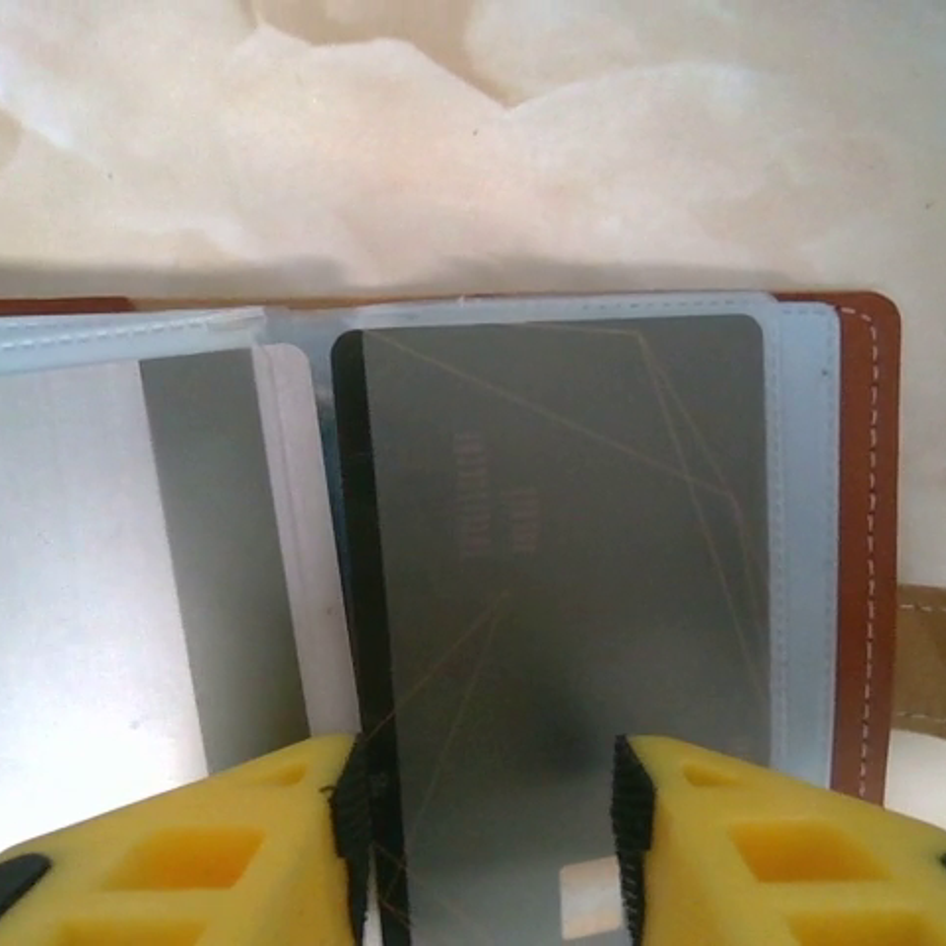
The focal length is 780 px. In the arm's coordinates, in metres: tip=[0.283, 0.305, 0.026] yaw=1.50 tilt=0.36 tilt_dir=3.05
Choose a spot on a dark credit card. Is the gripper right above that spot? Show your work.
Dark credit card: pixel (552, 570)
Spot straight below the gripper: (499, 763)
Error right in the image ≈ 0.006 m
Error up in the image ≈ 0.024 m
Image right, in the arm's axes = (cos(yaw), sin(yaw)) = (cos(1.50), sin(1.50)) = (0.071, 0.997)
Image up, in the arm's axes = (-sin(yaw), cos(yaw)) = (-0.997, 0.071)
Move = error right × image right + error up × image up = 0.006 × (0.071, 0.997) + 0.024 × (-0.997, 0.071) = (-0.024, 0.008) m
Target = tip + move = (0.283, 0.305) + (-0.024, 0.008) = (0.259, 0.313) m
Length of the move = √((-0.024)² + 0.008²) = 0.025 m
Lined up (within 0.02 m)? 0.025 ≥ 0.02, so no
